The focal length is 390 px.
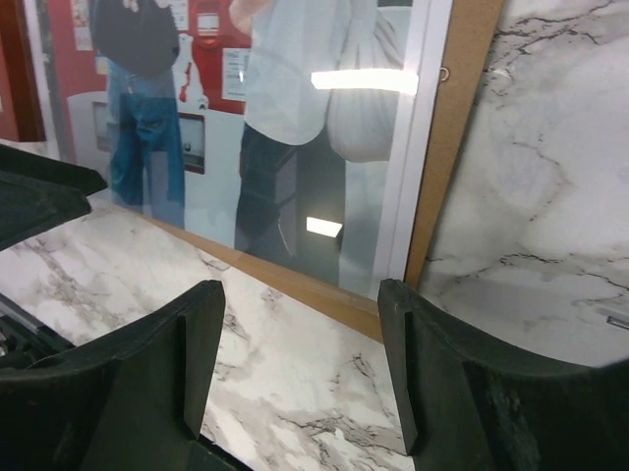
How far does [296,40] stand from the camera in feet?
0.535

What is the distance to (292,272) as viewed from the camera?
199mm

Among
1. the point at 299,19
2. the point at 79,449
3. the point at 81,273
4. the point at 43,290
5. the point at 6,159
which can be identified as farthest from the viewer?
the point at 43,290

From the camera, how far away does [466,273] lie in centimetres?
15.3

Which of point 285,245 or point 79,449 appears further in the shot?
point 285,245

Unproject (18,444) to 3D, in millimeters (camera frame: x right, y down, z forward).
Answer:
(-40, 28, 51)

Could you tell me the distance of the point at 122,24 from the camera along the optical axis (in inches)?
8.73

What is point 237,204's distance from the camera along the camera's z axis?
207 millimetres

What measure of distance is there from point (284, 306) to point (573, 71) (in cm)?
16.2

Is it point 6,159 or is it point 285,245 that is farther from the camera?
point 6,159

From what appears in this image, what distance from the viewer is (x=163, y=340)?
0.090 meters

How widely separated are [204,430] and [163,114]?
8.99 inches

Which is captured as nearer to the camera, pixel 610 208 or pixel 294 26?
pixel 610 208

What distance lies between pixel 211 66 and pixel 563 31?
0.150 metres

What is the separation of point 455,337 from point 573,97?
90 mm

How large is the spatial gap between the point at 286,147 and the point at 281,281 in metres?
0.070

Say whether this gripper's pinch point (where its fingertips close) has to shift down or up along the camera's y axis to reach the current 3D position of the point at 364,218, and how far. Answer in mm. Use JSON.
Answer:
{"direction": "up", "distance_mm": 28}

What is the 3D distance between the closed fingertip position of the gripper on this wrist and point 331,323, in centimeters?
5.5

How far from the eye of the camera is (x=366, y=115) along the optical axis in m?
0.155

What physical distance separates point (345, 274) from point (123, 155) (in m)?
0.174

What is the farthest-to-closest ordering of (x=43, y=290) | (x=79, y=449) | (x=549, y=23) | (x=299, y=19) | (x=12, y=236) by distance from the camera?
(x=43, y=290) → (x=12, y=236) → (x=299, y=19) → (x=549, y=23) → (x=79, y=449)

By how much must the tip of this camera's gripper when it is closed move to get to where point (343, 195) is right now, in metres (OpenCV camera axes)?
(0.018, -0.038, 0.021)

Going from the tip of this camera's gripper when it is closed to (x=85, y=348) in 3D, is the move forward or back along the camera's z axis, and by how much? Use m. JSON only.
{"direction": "back", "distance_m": 0.067}

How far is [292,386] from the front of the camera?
0.225 metres

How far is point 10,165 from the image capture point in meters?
0.246

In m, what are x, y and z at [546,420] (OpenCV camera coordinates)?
(0.029, 0.023, 0.049)

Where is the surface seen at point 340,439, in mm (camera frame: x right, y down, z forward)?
(13, 113, 215)
